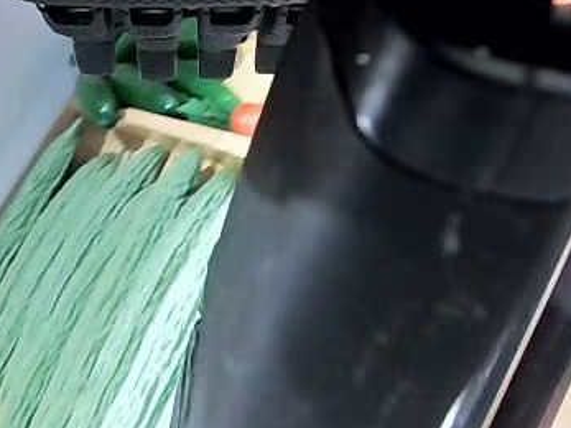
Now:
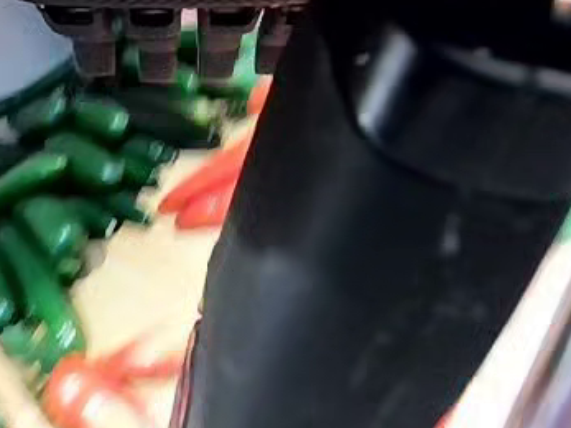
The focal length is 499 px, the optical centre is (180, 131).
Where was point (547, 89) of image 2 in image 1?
on the gripper
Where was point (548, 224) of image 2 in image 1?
on the gripper
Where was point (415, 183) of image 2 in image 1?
on the gripper
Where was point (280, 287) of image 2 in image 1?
on the gripper
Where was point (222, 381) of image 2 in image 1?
on the gripper
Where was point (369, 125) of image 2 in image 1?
on the gripper
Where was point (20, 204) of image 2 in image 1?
hidden
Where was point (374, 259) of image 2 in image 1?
on the gripper
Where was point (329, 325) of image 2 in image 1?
on the gripper
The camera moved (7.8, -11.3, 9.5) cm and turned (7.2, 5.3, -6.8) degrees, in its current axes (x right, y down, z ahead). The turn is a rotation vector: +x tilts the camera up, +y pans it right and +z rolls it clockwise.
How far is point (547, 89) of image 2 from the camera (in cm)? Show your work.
In image 1: it moves with the camera, so can't triangulate
Depth by eye ≈ 4.3 cm
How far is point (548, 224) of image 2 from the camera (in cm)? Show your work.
In image 1: it moves with the camera, so can't triangulate
Depth by eye ≈ 4.8 cm
